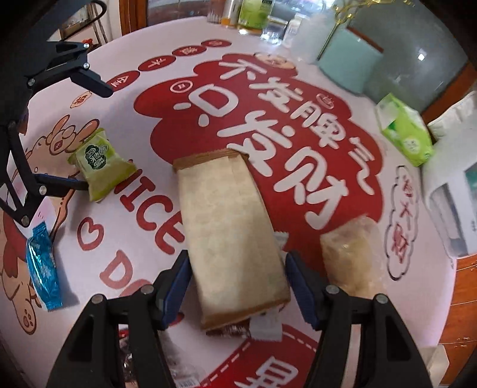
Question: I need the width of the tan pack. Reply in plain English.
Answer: It measures about 0.054 m.

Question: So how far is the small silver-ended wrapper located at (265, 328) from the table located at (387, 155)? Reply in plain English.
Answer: About 0.296 m, straight-line.

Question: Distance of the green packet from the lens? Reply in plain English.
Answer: The depth is 0.113 m.

